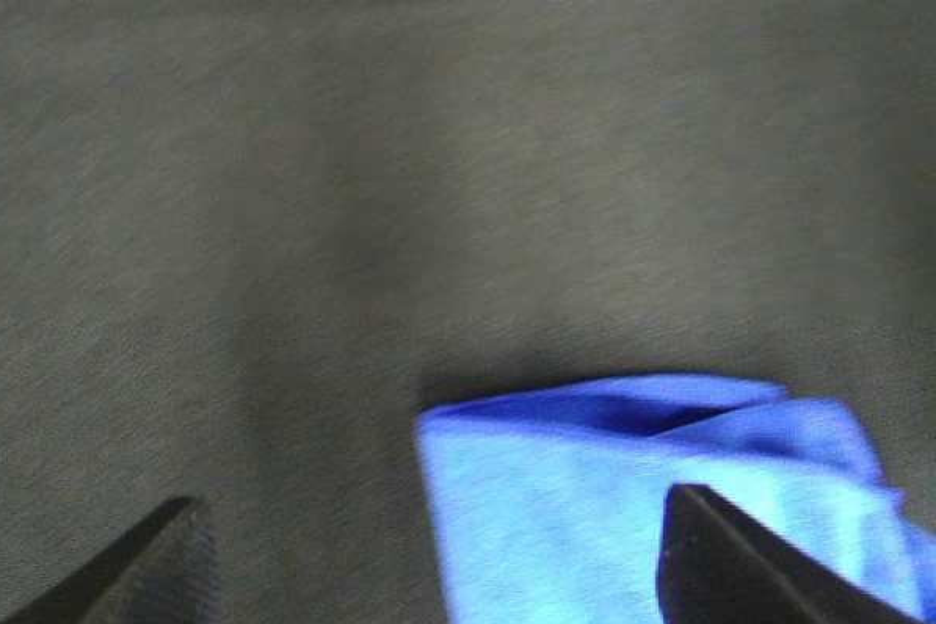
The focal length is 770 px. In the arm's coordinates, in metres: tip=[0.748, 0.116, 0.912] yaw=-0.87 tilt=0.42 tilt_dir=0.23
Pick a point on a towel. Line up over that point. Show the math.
Towel: at (547, 482)
Spot straight below the gripper: (328, 428)
Error right in the picture ≈ 0.086 m
Error up in the picture ≈ -0.021 m
Picture right, in the arm's axes = (cos(yaw), sin(yaw)) = (cos(-0.87), sin(-0.87)) = (0.645, -0.764)
Picture up, in the arm's axes = (-sin(yaw), cos(yaw)) = (0.764, 0.645)
Move = error right * picture right + error up * picture up = 0.086 * (0.645, -0.764) + (-0.021) * (0.764, 0.645) = (0.039, -0.079) m
Target = tip + move = (0.748, 0.116) + (0.039, -0.079) = (0.787, 0.037) m
Distance to move = sqrt(0.039^2 + (-0.079)^2) = 0.088 m
Lined up before moving (within 0.02 m)? 0.088 >= 0.02, so no
